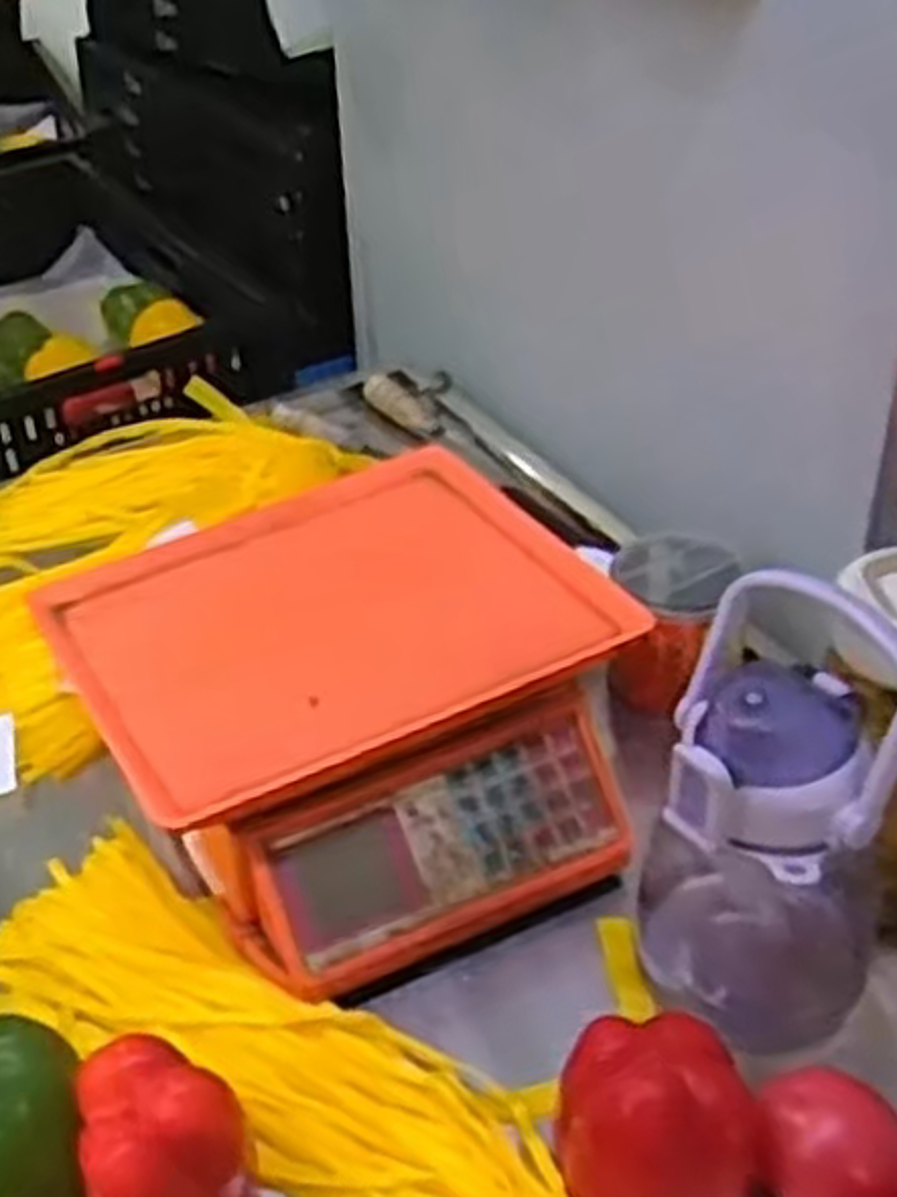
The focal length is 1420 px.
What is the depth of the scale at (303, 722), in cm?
84.8
